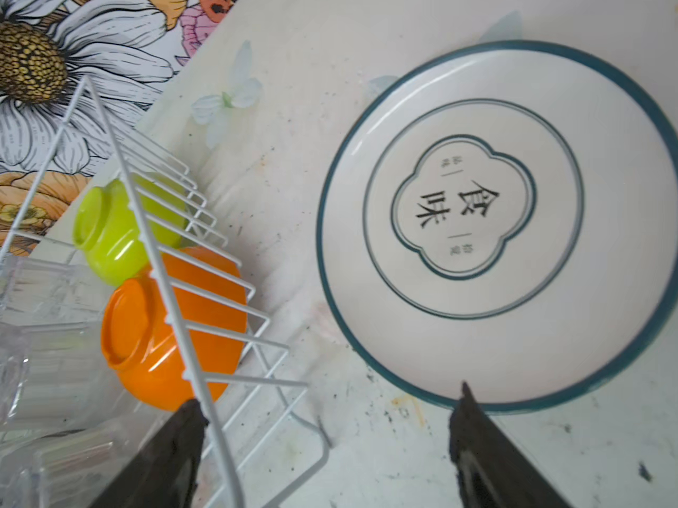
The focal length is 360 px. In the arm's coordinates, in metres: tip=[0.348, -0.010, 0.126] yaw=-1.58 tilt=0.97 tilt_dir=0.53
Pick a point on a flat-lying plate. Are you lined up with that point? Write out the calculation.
Flat-lying plate: at (504, 226)
Going straight down, the gripper lands at: (448, 382)
Error right in the picture ≈ 0.033 m
Error up in the picture ≈ 0.068 m
Picture right, in the arm's axes = (cos(yaw), sin(yaw)) = (cos(-1.58), sin(-1.58)) = (-0.009, -1.000)
Picture up, in the arm's axes = (-sin(yaw), cos(yaw)) = (1.000, -0.009)
Move = error right × picture right + error up × picture up = 0.033 × (-0.009, -1.000) + 0.068 × (1.000, -0.009) = (0.068, -0.034) m
Target = tip + move = (0.348, -0.010) + (0.068, -0.034) = (0.416, -0.044) m
Distance to move = √(0.068² + (-0.034)²) = 0.076 m
Lined up (within 0.02 m)? 0.076 ≥ 0.02, so no
